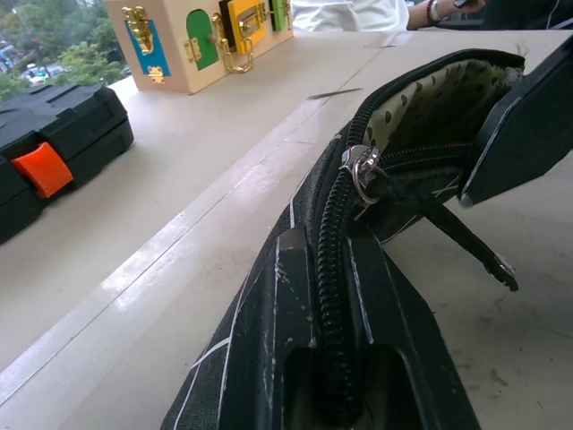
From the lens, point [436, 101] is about 0.125 meters away.
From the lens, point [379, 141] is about 0.113 meters away.
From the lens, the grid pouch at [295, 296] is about 0.064 meters away.
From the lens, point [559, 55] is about 0.095 meters away.
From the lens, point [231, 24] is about 0.428 meters away.
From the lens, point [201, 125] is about 0.348 meters away.
